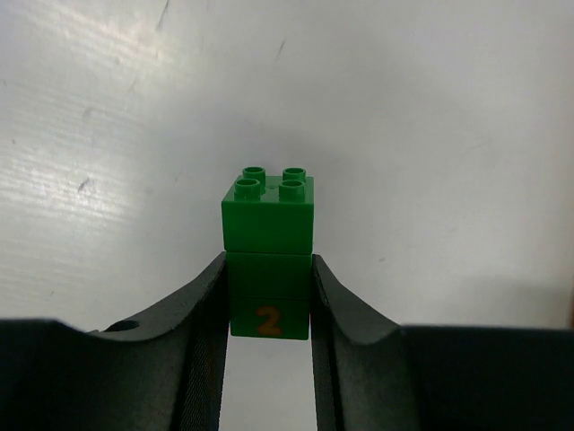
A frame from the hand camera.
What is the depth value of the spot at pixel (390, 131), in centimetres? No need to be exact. 24 centimetres.
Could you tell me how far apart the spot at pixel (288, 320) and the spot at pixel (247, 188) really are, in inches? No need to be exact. 2 inches.
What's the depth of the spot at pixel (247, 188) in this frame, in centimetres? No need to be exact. 12 centimetres.
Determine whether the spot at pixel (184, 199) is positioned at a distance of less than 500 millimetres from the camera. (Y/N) Y.
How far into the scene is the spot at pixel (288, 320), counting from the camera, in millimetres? 134 millimetres.
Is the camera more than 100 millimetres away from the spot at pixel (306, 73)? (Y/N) Y.
